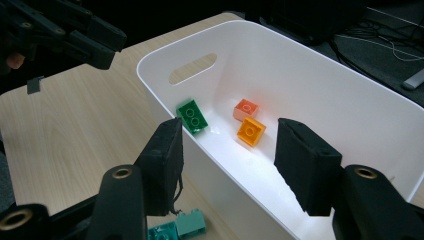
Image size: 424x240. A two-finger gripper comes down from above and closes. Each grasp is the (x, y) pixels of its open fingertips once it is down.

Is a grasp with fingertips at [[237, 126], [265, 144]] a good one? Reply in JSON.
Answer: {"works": true}

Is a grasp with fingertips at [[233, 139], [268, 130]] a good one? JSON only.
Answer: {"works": false, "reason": "blocked"}

